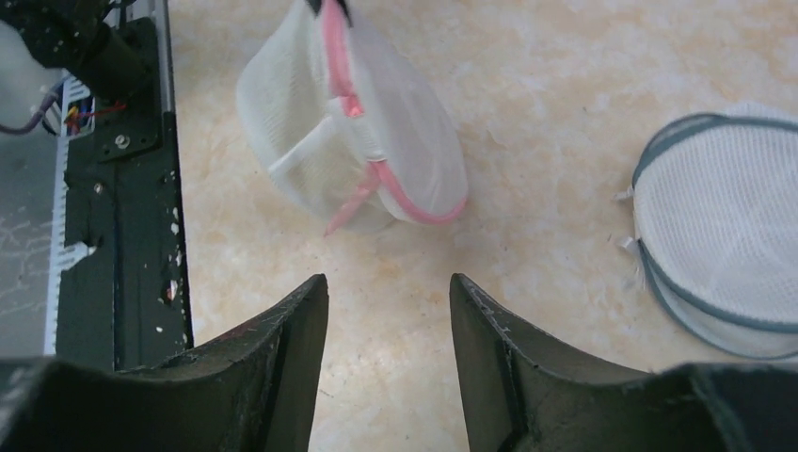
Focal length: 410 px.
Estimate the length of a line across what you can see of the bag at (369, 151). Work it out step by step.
Real span ≈ 14.3 cm
Edges: (264, 44), (439, 223)
Span in the image = √((439 - 264)² + (223 - 44)²) = 250 px
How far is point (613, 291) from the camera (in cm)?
31.8
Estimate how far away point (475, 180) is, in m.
0.369
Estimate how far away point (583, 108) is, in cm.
38.3
